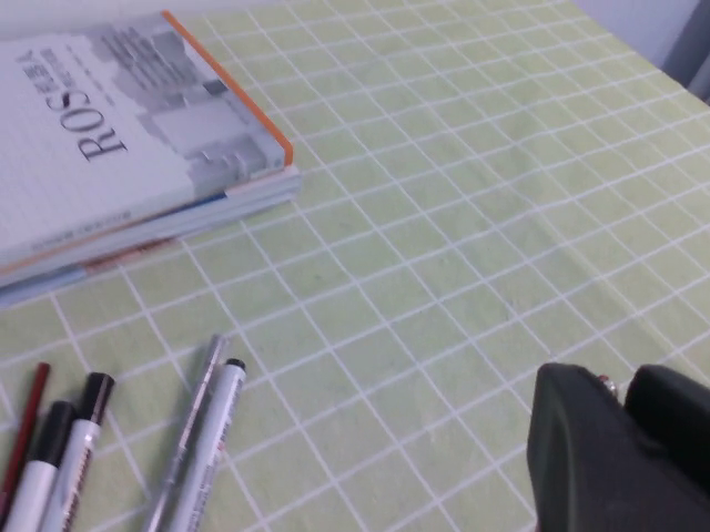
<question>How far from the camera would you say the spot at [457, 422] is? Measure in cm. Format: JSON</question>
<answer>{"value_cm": 43.3}</answer>
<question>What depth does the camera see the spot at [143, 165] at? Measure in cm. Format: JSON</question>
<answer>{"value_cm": 44.8}</answer>
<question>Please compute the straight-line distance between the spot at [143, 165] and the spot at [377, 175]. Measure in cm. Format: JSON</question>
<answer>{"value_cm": 20.5}</answer>
